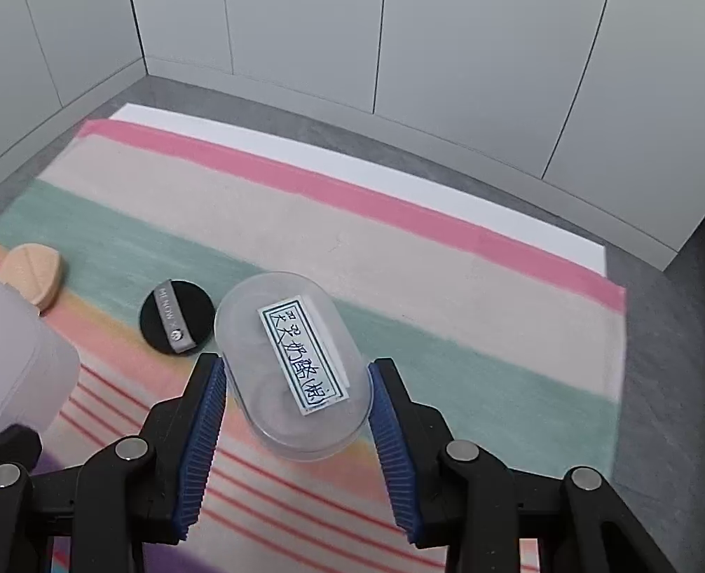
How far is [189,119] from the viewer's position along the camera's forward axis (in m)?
0.42

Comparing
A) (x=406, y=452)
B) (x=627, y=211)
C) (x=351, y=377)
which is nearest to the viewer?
(x=406, y=452)

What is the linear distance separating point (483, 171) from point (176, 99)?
3.291 ft

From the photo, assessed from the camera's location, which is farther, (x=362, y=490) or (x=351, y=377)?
(x=362, y=490)

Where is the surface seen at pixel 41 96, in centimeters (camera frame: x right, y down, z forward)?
(-95.7, -59.2, 99.3)

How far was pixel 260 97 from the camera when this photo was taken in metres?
1.24

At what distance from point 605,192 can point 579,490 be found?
1112 mm

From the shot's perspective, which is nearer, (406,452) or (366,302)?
(406,452)

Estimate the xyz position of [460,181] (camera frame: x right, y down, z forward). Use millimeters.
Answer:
(296, -277, 1122)

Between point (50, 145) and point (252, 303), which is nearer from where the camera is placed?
point (252, 303)

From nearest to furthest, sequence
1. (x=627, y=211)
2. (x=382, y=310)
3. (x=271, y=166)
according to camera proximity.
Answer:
(x=382, y=310) → (x=271, y=166) → (x=627, y=211)

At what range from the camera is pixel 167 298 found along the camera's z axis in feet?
0.91

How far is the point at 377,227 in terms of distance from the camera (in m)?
0.35

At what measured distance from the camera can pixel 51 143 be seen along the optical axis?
1.11 m

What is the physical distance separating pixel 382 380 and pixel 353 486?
0.16 m

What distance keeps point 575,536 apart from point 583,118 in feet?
3.36

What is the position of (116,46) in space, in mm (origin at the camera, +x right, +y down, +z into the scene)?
(-798, -835, 1165)

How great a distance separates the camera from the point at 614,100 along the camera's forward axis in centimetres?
77.0

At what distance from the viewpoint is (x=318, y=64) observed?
1.06m

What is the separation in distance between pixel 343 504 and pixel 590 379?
0.20 m

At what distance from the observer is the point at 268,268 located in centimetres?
31.6

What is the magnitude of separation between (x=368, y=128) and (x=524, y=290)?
37.43 inches

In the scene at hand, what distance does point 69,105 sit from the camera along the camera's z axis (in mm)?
1113
